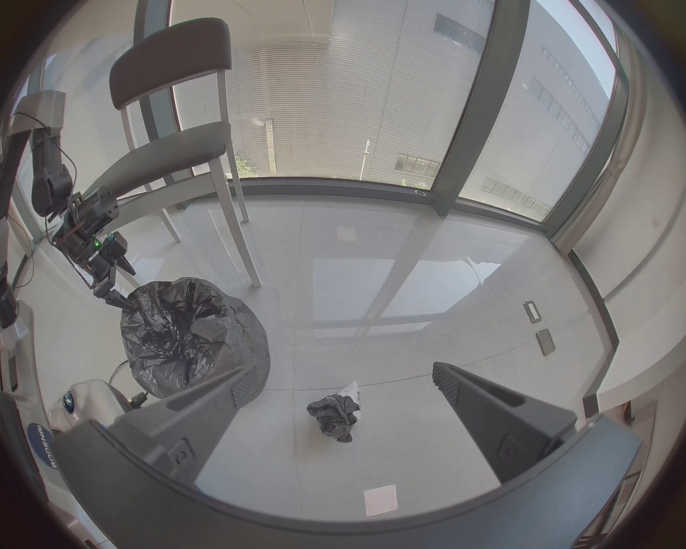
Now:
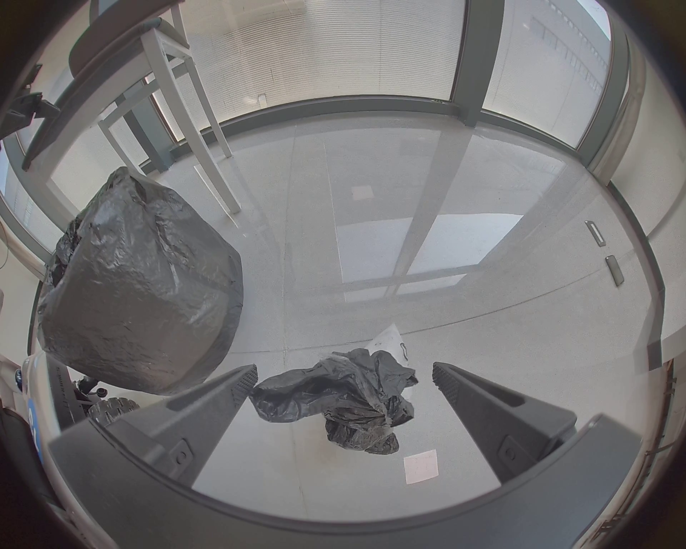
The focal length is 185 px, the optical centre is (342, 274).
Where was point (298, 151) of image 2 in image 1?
[304, 237]
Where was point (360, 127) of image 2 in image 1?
[353, 218]
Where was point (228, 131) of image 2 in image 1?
[246, 191]
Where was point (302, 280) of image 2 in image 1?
[305, 349]
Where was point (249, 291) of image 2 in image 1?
[270, 351]
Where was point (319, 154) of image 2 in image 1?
[319, 244]
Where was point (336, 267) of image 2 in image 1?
[325, 343]
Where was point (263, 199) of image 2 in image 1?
[277, 281]
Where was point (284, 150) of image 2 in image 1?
[292, 231]
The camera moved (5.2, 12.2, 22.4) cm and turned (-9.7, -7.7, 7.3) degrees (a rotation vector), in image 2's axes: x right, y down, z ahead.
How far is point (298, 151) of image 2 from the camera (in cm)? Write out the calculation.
Match in image 1: (304, 237)
Lens distortion: too large to triangulate
Depth ~ 51.1 cm
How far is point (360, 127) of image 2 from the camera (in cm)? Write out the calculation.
Match in image 1: (353, 218)
Lens distortion: too large to triangulate
Depth ~ 57.3 cm
